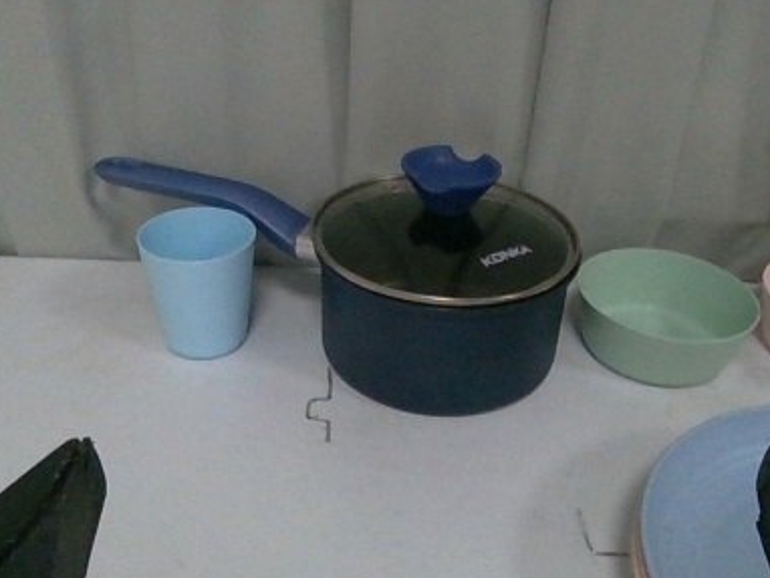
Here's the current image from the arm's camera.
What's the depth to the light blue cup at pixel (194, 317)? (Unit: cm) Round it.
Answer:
53
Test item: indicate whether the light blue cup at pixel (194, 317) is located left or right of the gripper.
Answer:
left
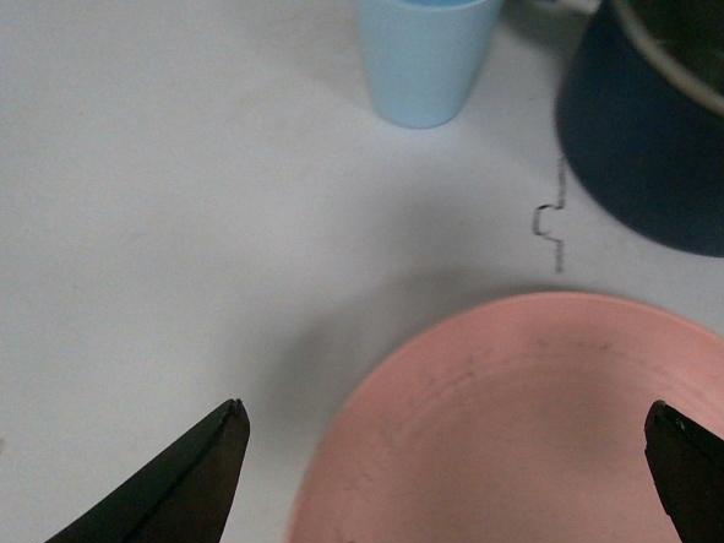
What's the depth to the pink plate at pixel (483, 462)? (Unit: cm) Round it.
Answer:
21
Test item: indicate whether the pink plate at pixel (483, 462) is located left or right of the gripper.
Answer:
right
